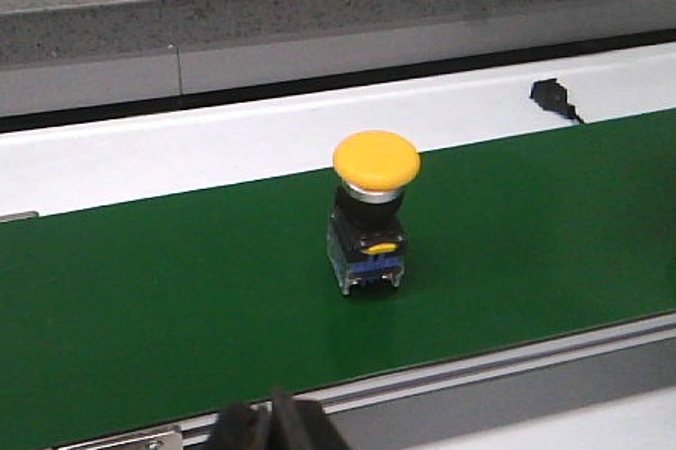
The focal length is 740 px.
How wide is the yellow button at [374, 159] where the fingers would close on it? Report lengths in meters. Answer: About 0.036 m across.
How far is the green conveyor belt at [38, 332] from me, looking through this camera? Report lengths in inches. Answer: Estimated at 13.9 in.
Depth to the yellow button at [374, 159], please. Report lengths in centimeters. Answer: Depth: 31.2 cm.
